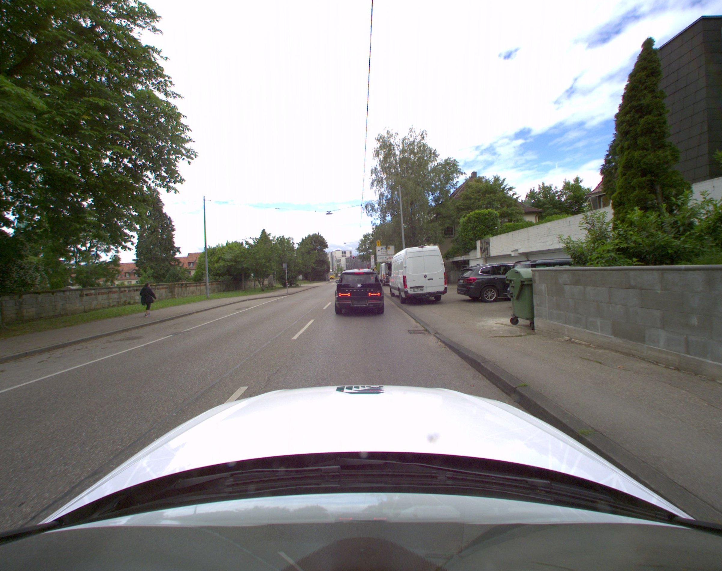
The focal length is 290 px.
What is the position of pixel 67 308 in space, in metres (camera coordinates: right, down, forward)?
(-14.83, 1.16, 14.45)

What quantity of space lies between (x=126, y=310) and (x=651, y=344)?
20.2 meters

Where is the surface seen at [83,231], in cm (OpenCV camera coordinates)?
(-1348, -258, 1378)

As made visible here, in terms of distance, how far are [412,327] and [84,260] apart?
5331 centimetres

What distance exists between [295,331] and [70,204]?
42.2 ft

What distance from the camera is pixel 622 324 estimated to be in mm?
4439

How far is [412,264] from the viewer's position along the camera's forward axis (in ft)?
42.8

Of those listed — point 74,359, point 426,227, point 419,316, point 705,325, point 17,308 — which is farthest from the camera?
point 426,227

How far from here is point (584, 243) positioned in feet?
22.2

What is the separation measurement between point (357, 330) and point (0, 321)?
1280 centimetres

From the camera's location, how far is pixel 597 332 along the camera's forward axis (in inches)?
193

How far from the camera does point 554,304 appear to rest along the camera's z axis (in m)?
5.93

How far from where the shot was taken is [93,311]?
15640 mm

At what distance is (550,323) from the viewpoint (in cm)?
607

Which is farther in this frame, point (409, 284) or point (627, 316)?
point (409, 284)

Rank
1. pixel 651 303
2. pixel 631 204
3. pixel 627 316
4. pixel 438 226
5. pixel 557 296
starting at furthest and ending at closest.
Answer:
pixel 438 226 → pixel 631 204 → pixel 557 296 → pixel 627 316 → pixel 651 303

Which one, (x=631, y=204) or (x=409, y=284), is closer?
(x=631, y=204)

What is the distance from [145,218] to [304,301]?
368 inches

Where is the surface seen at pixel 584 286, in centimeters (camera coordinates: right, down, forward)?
(384, 1, 508)

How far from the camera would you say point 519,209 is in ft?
95.4

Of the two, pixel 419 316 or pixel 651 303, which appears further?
pixel 419 316

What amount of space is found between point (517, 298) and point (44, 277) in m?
20.3

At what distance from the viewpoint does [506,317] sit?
8789 mm
